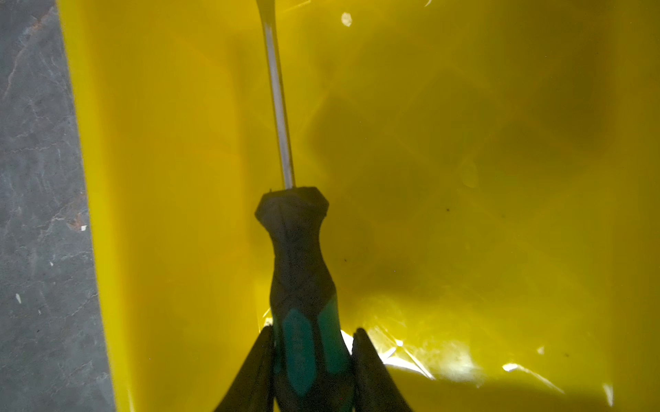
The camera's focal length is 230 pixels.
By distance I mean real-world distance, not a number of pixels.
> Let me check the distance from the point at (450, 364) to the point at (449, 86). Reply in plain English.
About 5 inches, straight-line.
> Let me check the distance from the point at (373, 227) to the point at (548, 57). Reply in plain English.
Around 4 inches, point to point.
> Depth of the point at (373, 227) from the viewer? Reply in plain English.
The depth is 5 inches.
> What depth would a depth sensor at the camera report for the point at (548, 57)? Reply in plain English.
I'd estimate 4 inches.
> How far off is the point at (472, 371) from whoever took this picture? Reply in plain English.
Roughly 4 inches from the viewpoint.
